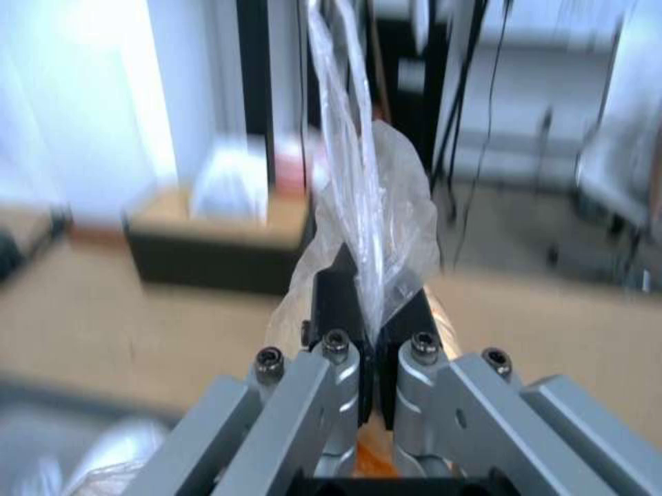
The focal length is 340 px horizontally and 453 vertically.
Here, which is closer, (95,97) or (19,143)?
(95,97)

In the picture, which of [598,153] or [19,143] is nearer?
[19,143]

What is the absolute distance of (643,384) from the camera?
396 mm

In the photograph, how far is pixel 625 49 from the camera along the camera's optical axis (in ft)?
4.20

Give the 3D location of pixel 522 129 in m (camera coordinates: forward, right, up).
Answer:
(2.275, 1.299, 0.618)

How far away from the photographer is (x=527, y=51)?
2061 mm

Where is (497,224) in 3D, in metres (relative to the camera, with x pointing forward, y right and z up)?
(2.118, 1.048, 0.120)

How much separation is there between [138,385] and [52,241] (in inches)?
11.97

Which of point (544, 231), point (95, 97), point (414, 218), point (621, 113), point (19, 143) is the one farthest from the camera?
point (544, 231)

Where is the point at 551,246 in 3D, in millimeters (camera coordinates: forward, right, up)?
(1984, 1305, 12)

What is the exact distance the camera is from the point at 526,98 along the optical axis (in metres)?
2.19

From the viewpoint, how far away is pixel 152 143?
18.09 inches

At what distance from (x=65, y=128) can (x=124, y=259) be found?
15.4 centimetres

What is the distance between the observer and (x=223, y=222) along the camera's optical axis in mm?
439

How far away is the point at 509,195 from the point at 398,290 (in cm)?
261.9

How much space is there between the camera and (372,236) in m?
0.13

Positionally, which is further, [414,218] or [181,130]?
[181,130]

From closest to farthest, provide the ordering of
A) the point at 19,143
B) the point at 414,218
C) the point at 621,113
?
the point at 414,218 → the point at 19,143 → the point at 621,113

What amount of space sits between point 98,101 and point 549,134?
8.472ft

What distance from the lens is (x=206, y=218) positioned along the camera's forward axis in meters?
0.45

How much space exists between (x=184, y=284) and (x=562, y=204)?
2655 millimetres

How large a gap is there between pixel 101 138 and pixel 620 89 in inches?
66.62

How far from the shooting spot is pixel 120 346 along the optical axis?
0.39 metres
